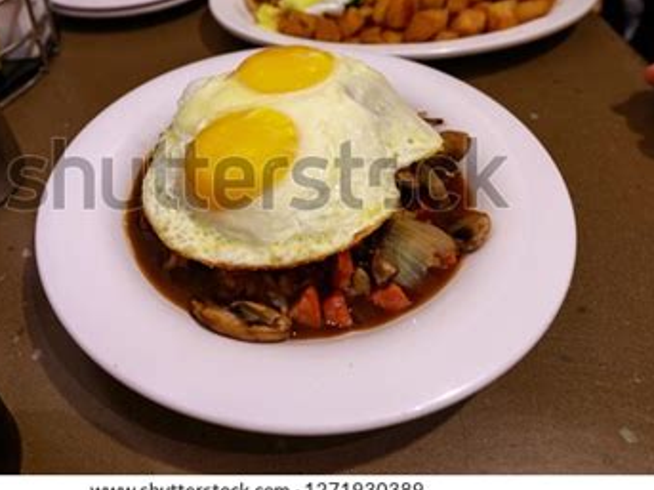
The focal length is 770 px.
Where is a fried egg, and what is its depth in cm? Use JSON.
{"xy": [283, 161], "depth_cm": 38.6}
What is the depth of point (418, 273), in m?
0.384
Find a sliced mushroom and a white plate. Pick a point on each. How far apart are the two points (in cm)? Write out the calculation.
Sliced mushroom: at (243, 321), depth ~ 36.0 cm
White plate: at (307, 368), depth ~ 33.3 cm
Offset across the image ~ 3.3 cm
Depth offset = 36.0 - 33.3 = 2.7 cm
Straight-line distance = sqrt(offset across the image**2 + depth offset**2) = sqrt(3.3**2 + 2.7**2) = 4.3 cm
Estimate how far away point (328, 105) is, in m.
0.410
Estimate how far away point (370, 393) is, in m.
0.319
